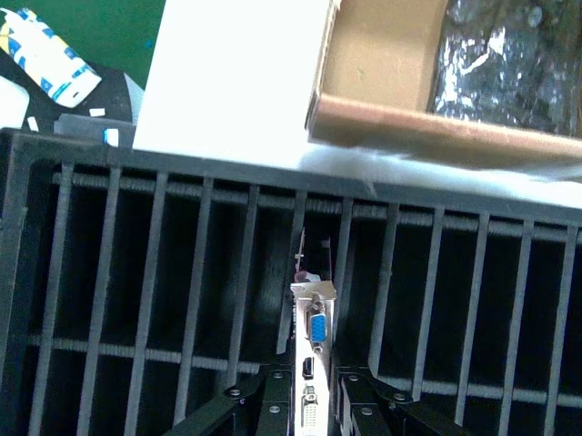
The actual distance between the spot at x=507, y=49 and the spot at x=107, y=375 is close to 52.9 cm.
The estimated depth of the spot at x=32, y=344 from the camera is 28.8 cm.
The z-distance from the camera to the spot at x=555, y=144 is 27.0 cm.
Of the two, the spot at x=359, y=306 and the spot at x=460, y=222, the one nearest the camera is the spot at x=460, y=222.
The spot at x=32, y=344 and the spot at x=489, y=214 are 39.3 cm apart.
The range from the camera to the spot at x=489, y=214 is 29.8 cm.
